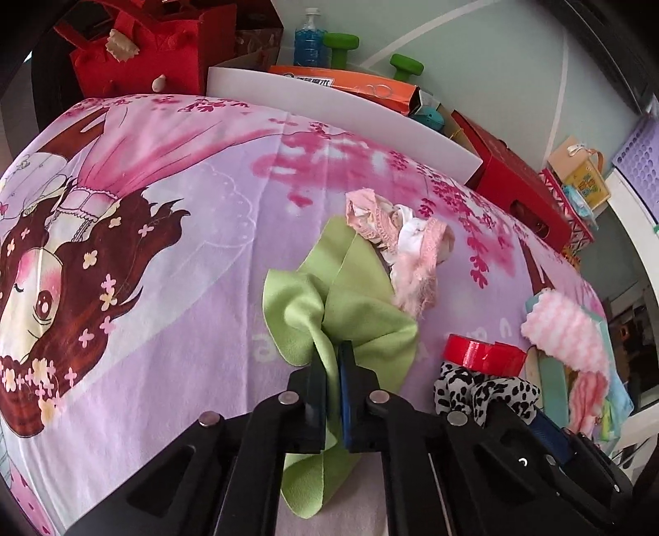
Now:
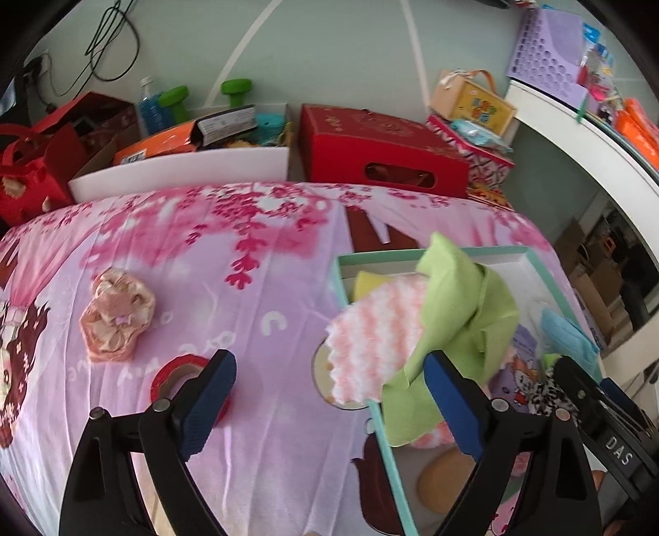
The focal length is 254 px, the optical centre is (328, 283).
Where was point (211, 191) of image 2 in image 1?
[416, 165]
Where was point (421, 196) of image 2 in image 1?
[549, 248]
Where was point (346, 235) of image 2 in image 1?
[525, 266]
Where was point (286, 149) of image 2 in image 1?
[477, 159]
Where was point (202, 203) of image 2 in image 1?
[417, 174]
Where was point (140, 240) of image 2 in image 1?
[360, 181]
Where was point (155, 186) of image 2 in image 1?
[338, 124]
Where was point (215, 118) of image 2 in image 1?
[424, 93]
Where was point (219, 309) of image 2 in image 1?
[473, 302]
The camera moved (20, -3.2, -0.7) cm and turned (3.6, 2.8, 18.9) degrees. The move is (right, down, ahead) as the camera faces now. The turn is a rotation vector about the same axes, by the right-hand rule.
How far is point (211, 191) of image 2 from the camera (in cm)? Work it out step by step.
Same point in image 1: (416, 165)
Lens distortion: too large to triangulate
Depth ≈ 29.5 cm
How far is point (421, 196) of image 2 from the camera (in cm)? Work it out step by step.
Same point in image 1: (549, 248)
Lens distortion: too large to triangulate
Depth ≈ 35.8 cm
